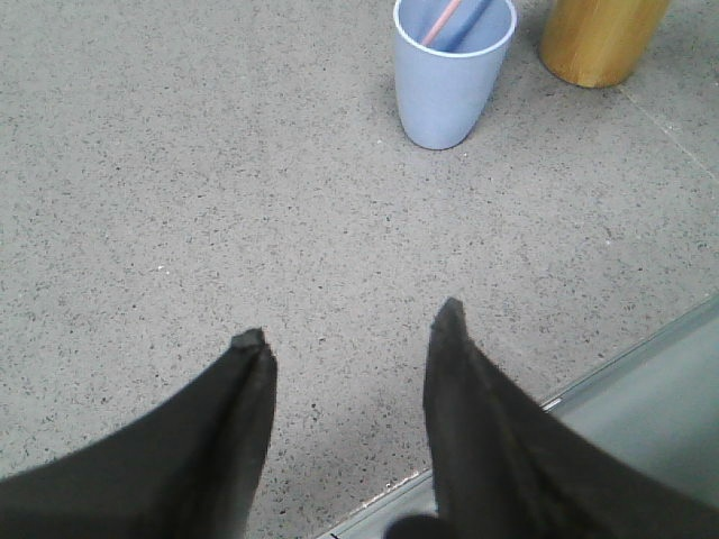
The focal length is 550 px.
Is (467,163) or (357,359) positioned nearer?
(357,359)

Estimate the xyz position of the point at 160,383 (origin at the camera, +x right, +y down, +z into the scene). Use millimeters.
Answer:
(-125, 87, 346)

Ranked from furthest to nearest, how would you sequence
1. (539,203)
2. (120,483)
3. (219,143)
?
1. (219,143)
2. (539,203)
3. (120,483)

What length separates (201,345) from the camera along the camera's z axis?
0.358 metres

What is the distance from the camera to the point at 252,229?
0.401 m

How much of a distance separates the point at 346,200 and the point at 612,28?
236 mm

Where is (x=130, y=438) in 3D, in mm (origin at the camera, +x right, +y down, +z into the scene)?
(-31, 26, 75)

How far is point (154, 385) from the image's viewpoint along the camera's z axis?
0.345 m

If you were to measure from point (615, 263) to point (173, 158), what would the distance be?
33.6cm

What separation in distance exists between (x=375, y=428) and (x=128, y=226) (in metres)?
0.229

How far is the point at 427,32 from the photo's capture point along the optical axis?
401 millimetres

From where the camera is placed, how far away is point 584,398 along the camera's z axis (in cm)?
33.8

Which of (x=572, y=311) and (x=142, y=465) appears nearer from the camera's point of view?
(x=142, y=465)

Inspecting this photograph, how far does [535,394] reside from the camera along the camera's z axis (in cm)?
33.9

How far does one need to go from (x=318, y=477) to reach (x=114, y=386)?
0.140 m

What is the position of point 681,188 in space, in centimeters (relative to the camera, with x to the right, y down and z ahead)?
(23.8, -4.2, 41.3)

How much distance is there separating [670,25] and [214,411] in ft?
1.842

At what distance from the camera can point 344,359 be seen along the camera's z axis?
352mm

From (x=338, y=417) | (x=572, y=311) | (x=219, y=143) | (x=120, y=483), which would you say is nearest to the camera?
(x=120, y=483)

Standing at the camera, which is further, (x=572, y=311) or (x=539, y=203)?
(x=539, y=203)

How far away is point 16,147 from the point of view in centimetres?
44.3

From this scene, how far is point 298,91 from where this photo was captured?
1.536 ft
